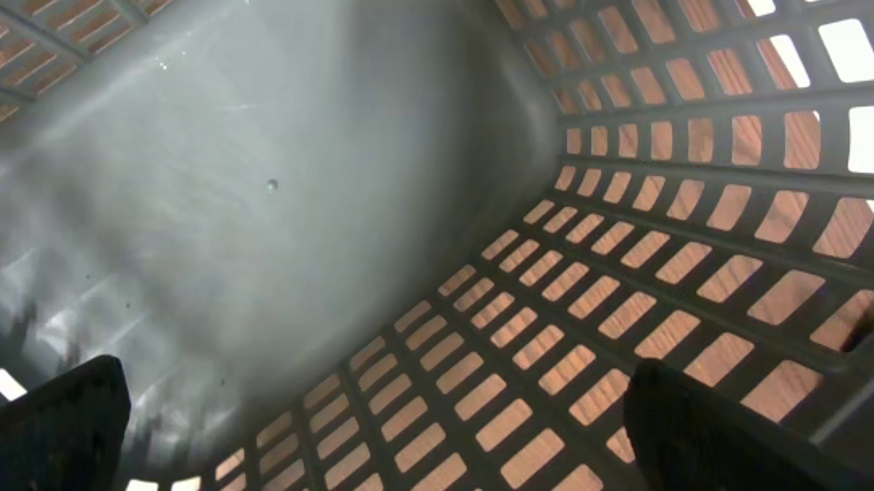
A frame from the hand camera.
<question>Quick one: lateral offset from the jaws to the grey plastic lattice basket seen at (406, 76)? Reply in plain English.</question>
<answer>2.2 cm right to line up with the grey plastic lattice basket.</answer>
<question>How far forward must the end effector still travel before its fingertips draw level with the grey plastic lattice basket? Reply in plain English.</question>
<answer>The grey plastic lattice basket is 26.6 cm ahead.</answer>
